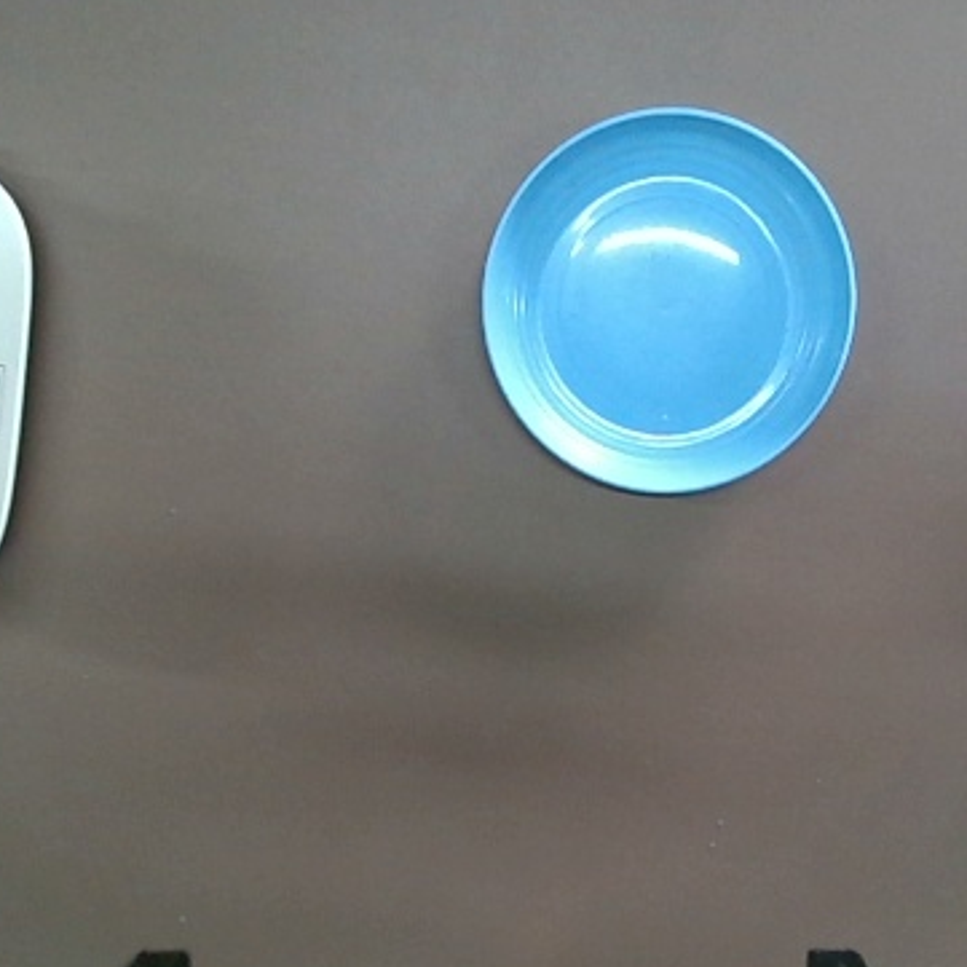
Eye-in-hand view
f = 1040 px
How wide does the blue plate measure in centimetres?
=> Around 19.9 cm.
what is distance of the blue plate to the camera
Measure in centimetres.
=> Around 56.9 cm.
